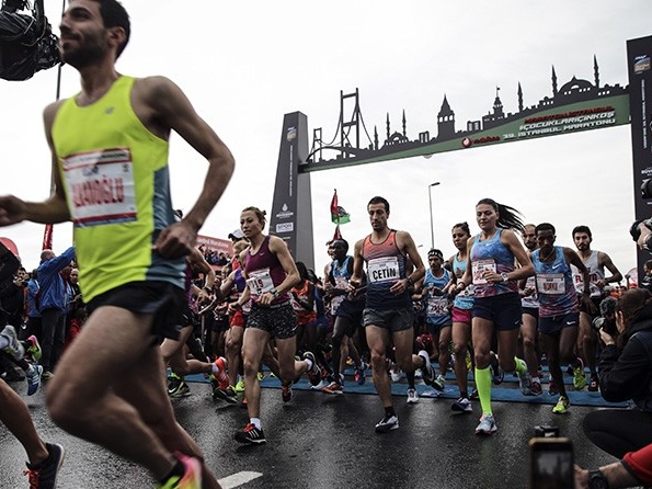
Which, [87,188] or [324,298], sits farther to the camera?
[324,298]

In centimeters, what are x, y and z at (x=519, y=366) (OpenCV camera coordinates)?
(230, 145, 737)

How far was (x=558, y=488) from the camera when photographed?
1163 millimetres

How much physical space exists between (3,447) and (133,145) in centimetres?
379

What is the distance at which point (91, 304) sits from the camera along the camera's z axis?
2.31 m

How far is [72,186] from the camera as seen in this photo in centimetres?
240

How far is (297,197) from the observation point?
999 inches

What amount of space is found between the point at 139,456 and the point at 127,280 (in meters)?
0.62

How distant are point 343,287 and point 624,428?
18.2 ft

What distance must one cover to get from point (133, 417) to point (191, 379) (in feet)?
27.9

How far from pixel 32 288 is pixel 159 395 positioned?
8.33 m

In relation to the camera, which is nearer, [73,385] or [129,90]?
[73,385]

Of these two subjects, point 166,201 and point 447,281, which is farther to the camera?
point 447,281

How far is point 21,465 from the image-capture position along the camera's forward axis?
4300mm

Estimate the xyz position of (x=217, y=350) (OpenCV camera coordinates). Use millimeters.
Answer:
(-1947, 1897, 10833)

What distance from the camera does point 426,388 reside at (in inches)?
346

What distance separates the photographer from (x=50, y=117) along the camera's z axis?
8.56 feet

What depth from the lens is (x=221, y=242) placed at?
36.8m

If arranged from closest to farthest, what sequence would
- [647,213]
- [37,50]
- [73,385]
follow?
1. [73,385]
2. [37,50]
3. [647,213]

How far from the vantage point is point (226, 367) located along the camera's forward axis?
8.51m

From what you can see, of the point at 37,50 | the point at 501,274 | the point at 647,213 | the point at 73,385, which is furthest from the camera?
the point at 647,213

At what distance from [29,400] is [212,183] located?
6.62 metres

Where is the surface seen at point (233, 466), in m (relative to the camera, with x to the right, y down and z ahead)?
(-0.66, 1.58, 4.28)
